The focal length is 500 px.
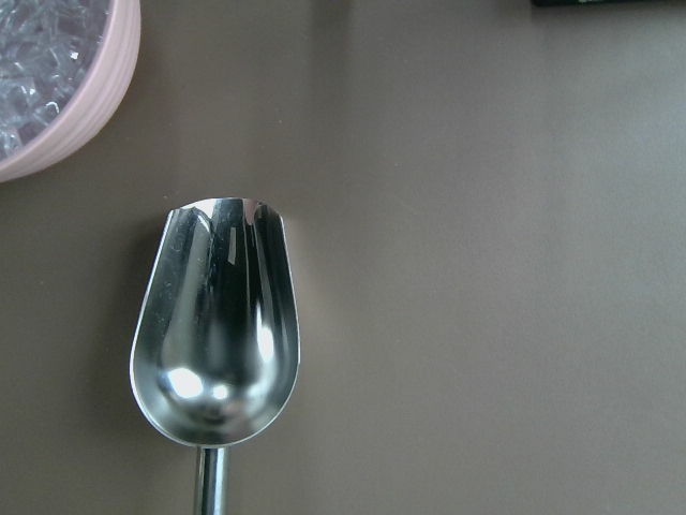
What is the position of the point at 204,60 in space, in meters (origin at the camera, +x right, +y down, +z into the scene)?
(-0.092, -0.128, 0.325)

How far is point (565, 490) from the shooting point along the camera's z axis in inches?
12.61

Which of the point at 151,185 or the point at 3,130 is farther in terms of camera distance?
the point at 151,185

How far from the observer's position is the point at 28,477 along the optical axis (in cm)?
33.0

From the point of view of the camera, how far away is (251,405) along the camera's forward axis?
29.7cm

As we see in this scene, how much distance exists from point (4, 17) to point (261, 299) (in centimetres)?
21.5

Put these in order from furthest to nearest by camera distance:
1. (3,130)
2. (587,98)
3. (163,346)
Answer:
(587,98) > (163,346) > (3,130)

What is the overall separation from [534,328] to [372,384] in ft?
0.363

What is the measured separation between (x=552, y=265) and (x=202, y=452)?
24.4cm

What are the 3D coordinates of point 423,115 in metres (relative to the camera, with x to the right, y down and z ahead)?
(0.052, -0.091, 0.321)

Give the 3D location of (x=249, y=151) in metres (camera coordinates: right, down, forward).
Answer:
(-0.062, -0.068, 0.324)

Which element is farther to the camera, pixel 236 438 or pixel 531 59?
pixel 531 59

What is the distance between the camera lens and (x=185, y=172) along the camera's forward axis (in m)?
0.326

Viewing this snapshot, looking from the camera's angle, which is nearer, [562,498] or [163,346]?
[163,346]

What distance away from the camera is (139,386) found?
28.8 cm

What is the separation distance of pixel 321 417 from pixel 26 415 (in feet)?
0.648

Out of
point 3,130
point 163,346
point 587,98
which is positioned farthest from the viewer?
point 587,98

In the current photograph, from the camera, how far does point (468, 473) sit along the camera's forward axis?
1.057 feet

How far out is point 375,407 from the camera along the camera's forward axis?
32.3cm

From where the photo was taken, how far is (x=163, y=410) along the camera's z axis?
11.36 inches

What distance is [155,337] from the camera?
0.296 meters

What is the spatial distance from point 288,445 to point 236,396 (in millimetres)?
56

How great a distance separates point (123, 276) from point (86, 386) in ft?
0.255
